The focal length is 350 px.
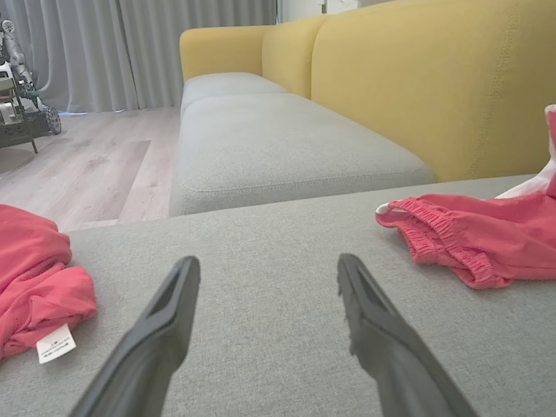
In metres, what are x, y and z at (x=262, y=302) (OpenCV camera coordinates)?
(-0.014, 0.082, 0.300)

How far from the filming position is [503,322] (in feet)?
0.895

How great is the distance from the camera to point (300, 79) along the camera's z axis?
181.6 cm

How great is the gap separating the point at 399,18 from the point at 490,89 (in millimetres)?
409

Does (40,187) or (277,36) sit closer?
(40,187)

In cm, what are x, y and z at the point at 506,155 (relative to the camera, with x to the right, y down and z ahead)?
(46.2, -10.7, 72.4)

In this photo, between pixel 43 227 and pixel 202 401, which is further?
pixel 43 227

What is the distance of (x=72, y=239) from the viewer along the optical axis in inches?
17.02

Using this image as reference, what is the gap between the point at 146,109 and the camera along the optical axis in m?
3.630

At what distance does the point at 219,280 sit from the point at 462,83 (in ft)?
2.174

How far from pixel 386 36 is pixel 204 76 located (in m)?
1.885

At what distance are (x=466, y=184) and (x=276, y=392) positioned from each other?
0.466 metres

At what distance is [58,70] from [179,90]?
3.808 feet

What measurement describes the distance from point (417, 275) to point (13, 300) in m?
0.352

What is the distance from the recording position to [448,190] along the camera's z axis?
523 millimetres

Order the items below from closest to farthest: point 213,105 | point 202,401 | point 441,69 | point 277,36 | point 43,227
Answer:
point 202,401
point 43,227
point 441,69
point 213,105
point 277,36

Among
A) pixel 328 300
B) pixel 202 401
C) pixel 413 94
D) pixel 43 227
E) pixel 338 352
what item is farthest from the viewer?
pixel 413 94

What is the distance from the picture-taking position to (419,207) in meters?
0.338

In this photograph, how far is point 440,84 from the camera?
0.792 meters

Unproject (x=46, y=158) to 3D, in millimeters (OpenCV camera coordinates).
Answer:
(-1429, -311, 2119)

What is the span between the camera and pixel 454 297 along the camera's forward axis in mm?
298

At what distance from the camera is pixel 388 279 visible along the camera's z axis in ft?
1.055

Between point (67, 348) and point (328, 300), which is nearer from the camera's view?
point (67, 348)
